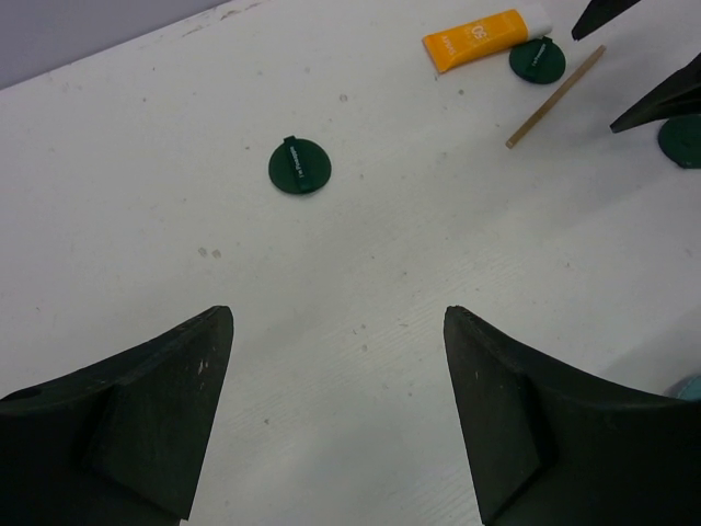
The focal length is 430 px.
Question: What is the depth value of point <253, 235>? Report lengths in cm. Just the number.
Answer: 34.0

Question: I want to know how far point <400, 408> is from point <127, 204>. Report lengths in cm. Just the number.
Answer: 26.9

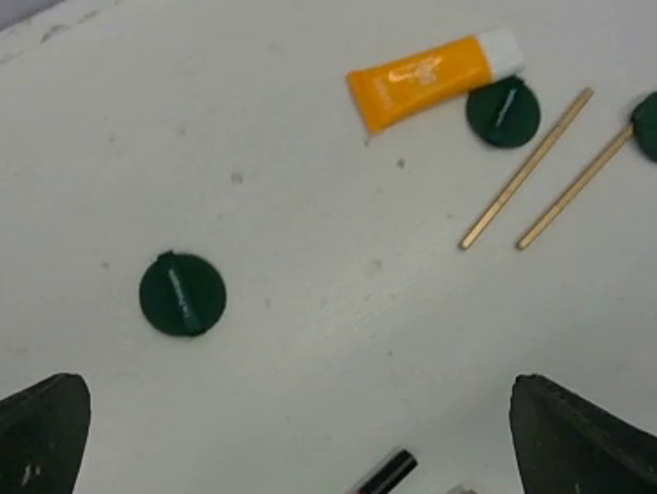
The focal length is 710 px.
Question: What is the depth value of point <404, 107>? Report lengths in cm. Just the number.
Answer: 47.5

Question: I want to know how far point <102, 386> is from point <225, 147>. Report lengths in cm. Just the number.
Answer: 16.8

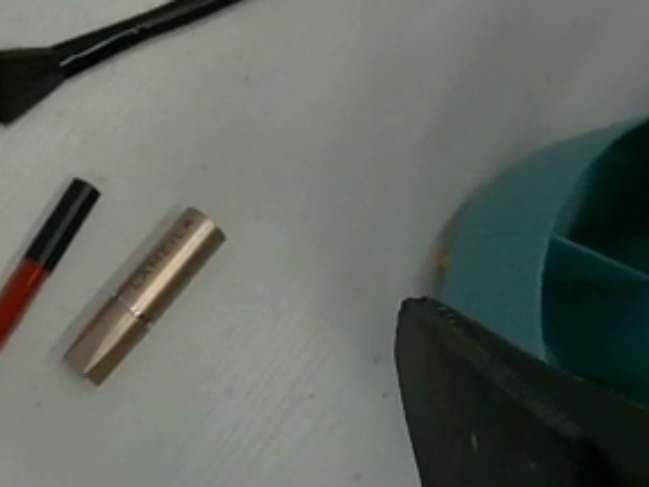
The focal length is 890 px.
Question: What is the depth value of point <620, 417>? Report lengths in cm. Just the number.
Answer: 9.9

Question: I want to know how far point <290, 37> is from point <14, 69>. Report lengths in cm. Just the number.
Answer: 12.1

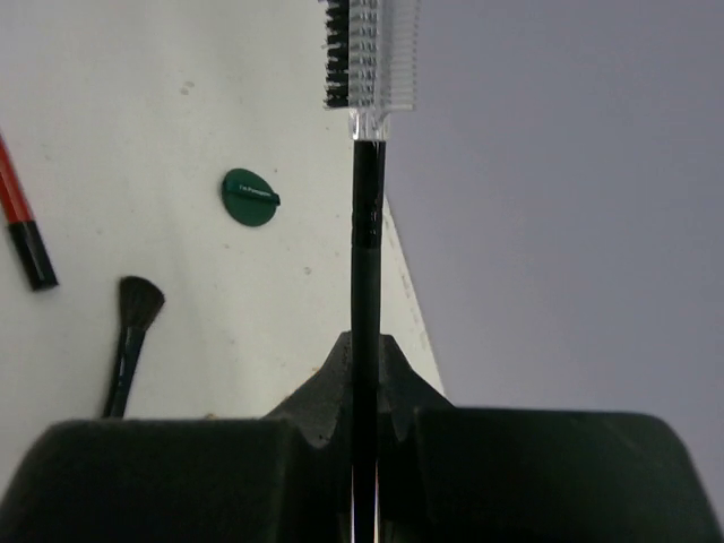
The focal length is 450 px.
Question: What is the depth value of point <135, 428>? Report lengths in cm. Just the number.
Answer: 3.4

Question: I want to know how far point <328, 226> is from point <663, 337>. Report lengths in cm. Just the number.
Answer: 32.4

